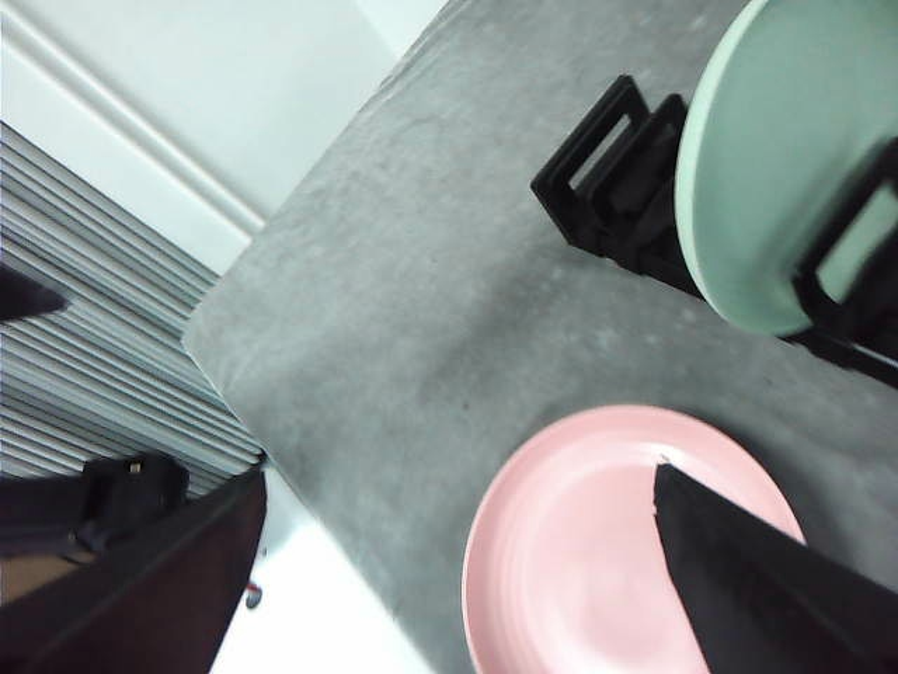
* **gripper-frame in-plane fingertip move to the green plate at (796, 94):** 176 millimetres right, then 69 millimetres up.
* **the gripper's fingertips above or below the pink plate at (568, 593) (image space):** Above.
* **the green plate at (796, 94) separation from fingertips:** 316 millimetres.
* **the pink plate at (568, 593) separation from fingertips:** 307 millimetres.
